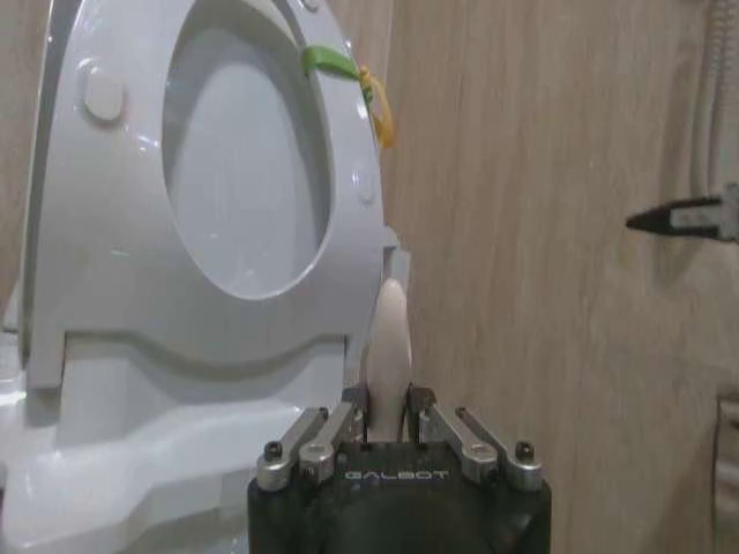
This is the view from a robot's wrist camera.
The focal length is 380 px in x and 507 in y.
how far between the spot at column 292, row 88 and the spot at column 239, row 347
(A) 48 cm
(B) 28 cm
B
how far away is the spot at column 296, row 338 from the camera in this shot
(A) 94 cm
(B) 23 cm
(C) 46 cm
C
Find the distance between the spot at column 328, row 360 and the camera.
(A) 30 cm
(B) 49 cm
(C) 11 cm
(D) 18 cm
B
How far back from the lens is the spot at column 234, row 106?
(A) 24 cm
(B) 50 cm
B
